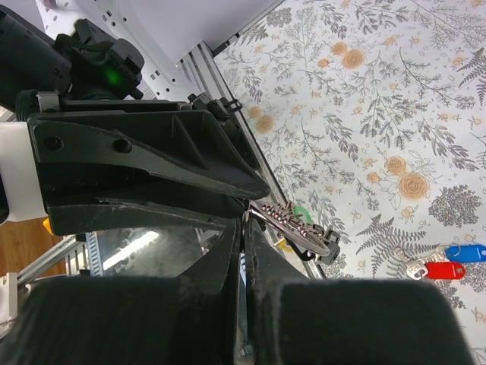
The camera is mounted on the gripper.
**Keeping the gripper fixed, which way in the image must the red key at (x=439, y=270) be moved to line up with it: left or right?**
left

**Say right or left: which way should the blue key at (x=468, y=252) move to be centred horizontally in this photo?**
left

